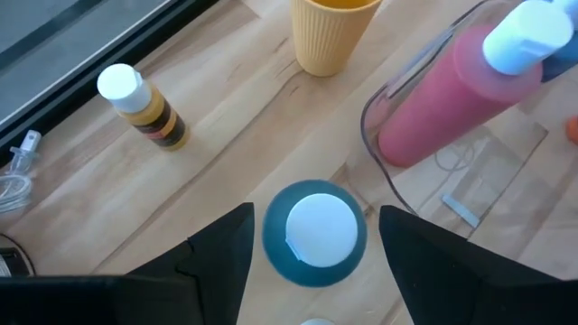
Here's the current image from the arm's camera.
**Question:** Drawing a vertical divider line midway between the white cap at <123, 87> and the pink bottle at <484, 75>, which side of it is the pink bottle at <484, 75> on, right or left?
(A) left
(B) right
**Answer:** B

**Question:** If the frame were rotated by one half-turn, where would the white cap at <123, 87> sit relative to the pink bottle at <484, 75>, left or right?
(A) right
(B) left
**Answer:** A

